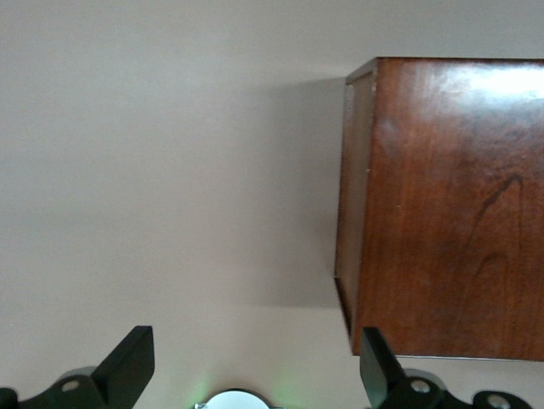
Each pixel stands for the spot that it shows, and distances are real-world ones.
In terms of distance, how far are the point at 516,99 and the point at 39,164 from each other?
699 mm

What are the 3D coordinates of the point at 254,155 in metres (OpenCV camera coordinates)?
(-0.028, -0.080, 0.588)

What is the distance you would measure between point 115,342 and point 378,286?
0.550 metres

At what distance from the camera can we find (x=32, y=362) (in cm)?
71.6

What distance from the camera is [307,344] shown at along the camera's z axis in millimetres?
672

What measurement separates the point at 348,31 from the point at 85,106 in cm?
43.7

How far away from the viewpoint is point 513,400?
0.305 ft

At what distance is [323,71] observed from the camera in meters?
0.551

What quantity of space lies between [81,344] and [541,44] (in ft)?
3.143

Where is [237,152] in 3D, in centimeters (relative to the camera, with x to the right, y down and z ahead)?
(-5.7, -8.5, 59.0)

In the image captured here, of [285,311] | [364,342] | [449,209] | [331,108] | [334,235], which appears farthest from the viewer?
[285,311]

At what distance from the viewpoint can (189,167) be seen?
0.600 metres

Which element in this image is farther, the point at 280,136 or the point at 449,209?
the point at 280,136

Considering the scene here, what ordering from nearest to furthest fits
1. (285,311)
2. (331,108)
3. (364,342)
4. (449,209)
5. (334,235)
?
(364,342), (449,209), (331,108), (334,235), (285,311)

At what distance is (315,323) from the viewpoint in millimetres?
659

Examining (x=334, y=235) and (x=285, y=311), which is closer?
(x=334, y=235)

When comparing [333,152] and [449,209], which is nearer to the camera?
[449,209]

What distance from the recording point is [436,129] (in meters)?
0.361

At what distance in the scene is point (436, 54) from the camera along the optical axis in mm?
535

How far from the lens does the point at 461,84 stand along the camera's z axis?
34.9cm

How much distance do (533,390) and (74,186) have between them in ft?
3.089

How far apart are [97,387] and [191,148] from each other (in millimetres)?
514

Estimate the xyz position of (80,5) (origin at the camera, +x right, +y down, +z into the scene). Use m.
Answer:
(-0.293, -0.303, 0.549)
